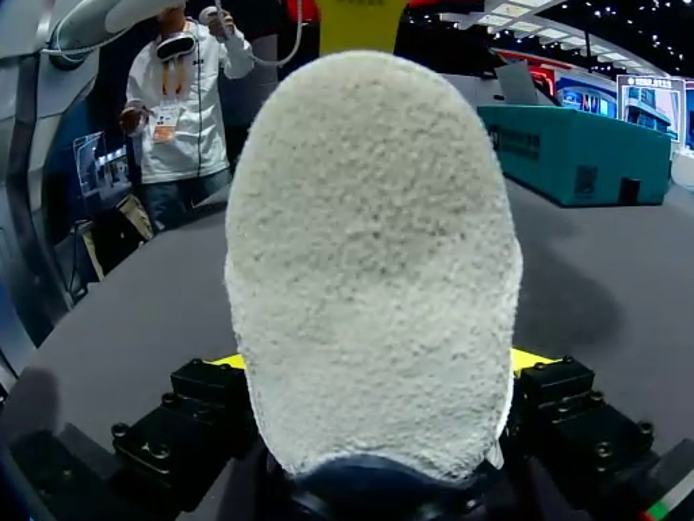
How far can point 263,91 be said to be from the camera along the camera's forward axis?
87.04 inches

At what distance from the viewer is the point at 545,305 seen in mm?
160

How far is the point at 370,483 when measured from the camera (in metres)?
0.04

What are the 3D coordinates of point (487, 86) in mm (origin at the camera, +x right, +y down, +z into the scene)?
(1240, -1593, 2043)

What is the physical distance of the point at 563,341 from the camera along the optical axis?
0.13 m

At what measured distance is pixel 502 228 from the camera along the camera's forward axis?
4.7 centimetres

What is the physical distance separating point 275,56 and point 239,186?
2.80 metres

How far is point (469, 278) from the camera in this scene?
47 millimetres

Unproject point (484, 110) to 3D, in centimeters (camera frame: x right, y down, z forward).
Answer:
(29.5, -33.0, 51.7)

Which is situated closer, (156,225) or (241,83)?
(156,225)

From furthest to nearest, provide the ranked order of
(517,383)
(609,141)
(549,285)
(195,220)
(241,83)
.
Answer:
(241,83)
(195,220)
(609,141)
(549,285)
(517,383)

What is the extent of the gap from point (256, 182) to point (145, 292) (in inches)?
10.55

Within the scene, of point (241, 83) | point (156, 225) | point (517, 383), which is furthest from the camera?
point (241, 83)

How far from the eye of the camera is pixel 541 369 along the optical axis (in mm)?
66

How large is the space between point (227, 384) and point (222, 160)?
1191 millimetres

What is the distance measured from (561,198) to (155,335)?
1.593 feet

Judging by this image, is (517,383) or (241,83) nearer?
(517,383)

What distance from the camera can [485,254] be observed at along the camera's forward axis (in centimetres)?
4.7

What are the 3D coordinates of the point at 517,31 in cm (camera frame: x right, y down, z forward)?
(342.7, -484.0, 381.0)

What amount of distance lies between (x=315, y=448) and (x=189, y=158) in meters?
1.13

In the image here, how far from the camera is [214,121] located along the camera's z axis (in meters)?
0.99

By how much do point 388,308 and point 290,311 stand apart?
1.7 centimetres
